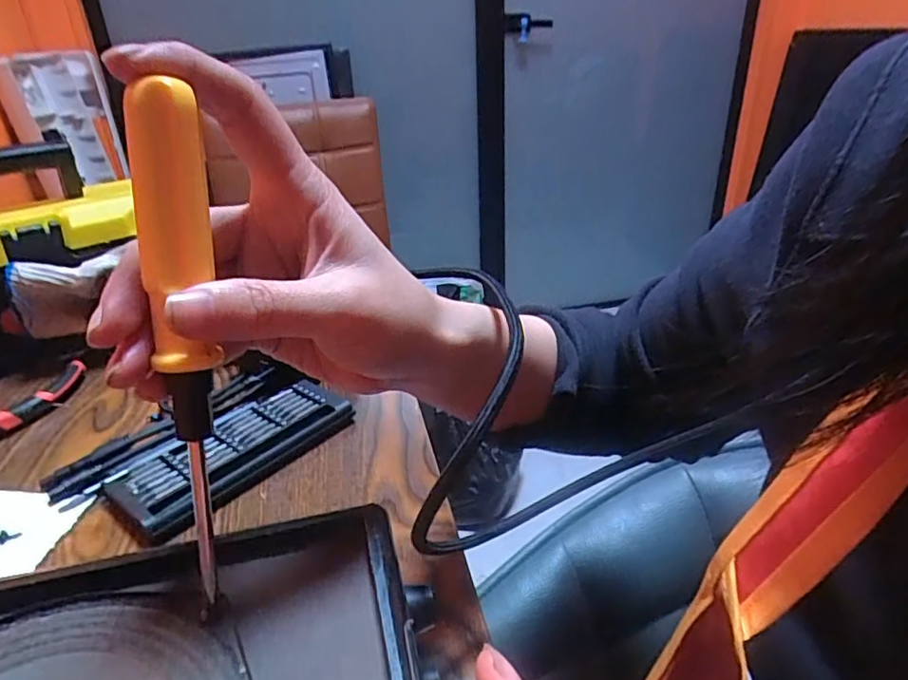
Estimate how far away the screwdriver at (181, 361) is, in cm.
17.5
